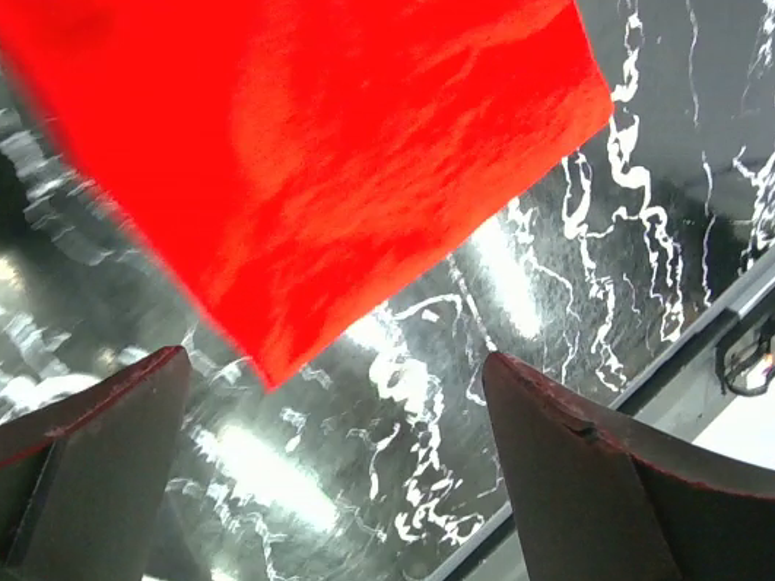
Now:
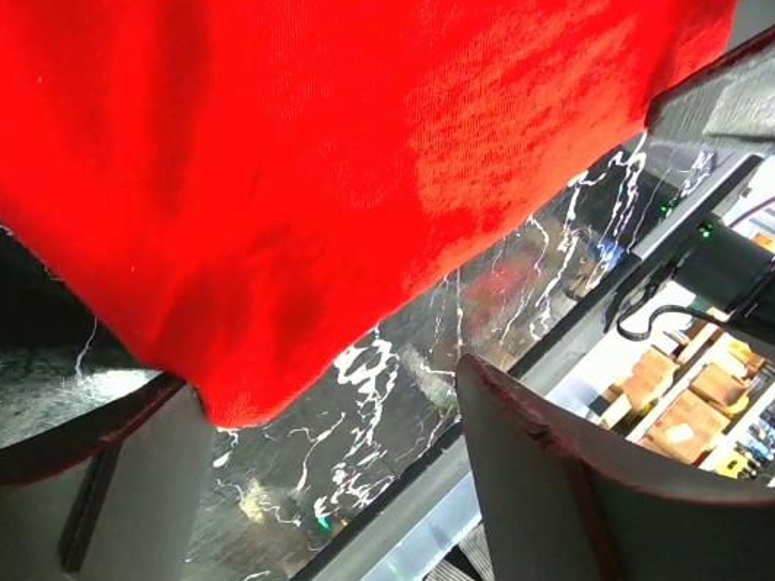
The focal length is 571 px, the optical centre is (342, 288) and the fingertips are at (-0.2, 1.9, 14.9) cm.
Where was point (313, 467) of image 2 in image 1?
[382, 476]
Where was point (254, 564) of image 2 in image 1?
[347, 571]
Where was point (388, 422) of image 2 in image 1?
[452, 447]
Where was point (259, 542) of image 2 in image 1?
[346, 544]
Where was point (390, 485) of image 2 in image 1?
[484, 529]
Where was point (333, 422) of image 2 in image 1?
[389, 432]
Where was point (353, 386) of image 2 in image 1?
[398, 402]
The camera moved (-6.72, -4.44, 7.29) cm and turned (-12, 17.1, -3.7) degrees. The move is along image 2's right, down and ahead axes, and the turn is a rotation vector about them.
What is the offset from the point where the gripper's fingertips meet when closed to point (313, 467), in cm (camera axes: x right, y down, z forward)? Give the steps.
Same point in image 1: (382, 476)
Lens distortion: small
Corrected for the turn = (382, 476) rotated by (12, -17.1, 3.7) degrees = (202, 349)
Disparity in y = 349 - 467 = -118 px
Pixels from centre = 349 - 288 = 61 px
Depth = (focal length * move down - pixels from centre * move ahead) / disparity = (571 * (-4.44) - 61 * 7.29) / (-118) = (-2535.24 - 444.69) / (-118) = -2979.93 / (-118) = 25.3 cm
Right of the camera = (x - centre x) * depth / focal length = (313 - 342) * 25.3 / 571 = -1.3 cm
Down from the camera = (y - centre y) * depth / focal length = (467 - 288) * 25.3 / 571 = 7.9 cm
From the fingertips = (right, down, depth) - fingertips = (-1.3, 7.9, 25.3) - (-0.2, 1.9, 14.9) = (-1.1, 6.0, 10.4) cm
Is that point where the fingertips would close? no
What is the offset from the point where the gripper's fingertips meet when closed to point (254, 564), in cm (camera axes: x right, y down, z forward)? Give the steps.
Same point in image 1: (347, 571)
Lens distortion: small
Corrected for the turn = (347, 571) rotated by (12, -17.1, 3.7) degrees = (163, 437)
Disparity in y = 437 - 564 = -127 px
Pixels from centre = 437 - 288 = 149 px
Depth = (focal length * move down - pixels from centre * move ahead) / disparity = (571 * (-4.44) - 149 * 7.29) / (-127) = (-2535.24 - 1086.21) / (-127) = -3621.45 / (-127) = 28.5 cm
Right of the camera = (x - centre x) * depth / focal length = (254 - 342) * 28.5 / 571 = -4.4 cm
Down from the camera = (y - centre y) * depth / focal length = (564 - 288) * 28.5 / 571 = 13.8 cm
From the fingertips = (right, down, depth) - fingertips = (-4.4, 13.8, 28.5) - (-0.2, 1.9, 14.9) = (-4.2, 11.9, 13.6) cm
Is that point where the fingertips would close? no
